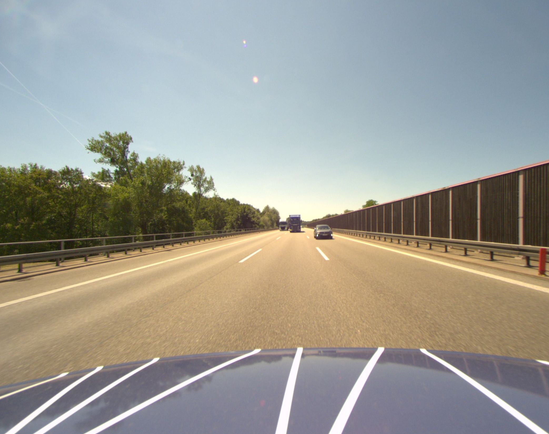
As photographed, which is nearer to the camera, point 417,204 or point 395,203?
point 417,204

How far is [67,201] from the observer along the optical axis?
62.1 meters

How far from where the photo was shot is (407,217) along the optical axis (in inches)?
662

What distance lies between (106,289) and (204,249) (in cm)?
1199

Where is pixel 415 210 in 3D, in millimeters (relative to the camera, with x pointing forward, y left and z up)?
(15493, -9786, 457)

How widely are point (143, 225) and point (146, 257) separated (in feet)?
202

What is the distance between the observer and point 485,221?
9350 mm

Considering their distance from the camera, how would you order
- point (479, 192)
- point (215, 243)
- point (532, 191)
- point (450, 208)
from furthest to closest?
point (215, 243)
point (450, 208)
point (479, 192)
point (532, 191)

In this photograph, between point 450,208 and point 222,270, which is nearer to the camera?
point 222,270

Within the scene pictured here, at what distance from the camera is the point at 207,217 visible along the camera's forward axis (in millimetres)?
81535

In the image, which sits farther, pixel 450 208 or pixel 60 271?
pixel 450 208

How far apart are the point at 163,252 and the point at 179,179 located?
193ft

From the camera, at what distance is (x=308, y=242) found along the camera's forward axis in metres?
22.4

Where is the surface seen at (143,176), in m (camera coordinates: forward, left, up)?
(63.19, 31.36, 9.54)

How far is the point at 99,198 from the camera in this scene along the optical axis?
70688 mm

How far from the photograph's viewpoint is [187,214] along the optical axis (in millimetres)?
72144

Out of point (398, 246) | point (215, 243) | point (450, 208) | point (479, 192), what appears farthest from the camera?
point (215, 243)

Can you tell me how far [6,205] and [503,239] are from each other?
273 feet

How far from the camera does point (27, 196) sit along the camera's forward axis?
58230 millimetres

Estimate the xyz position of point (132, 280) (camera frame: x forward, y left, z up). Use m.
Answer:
(8.48, 4.65, -2.13)

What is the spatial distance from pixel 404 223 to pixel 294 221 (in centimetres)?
3740

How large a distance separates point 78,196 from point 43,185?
6.35 metres

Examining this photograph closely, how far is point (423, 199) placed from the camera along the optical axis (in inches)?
573
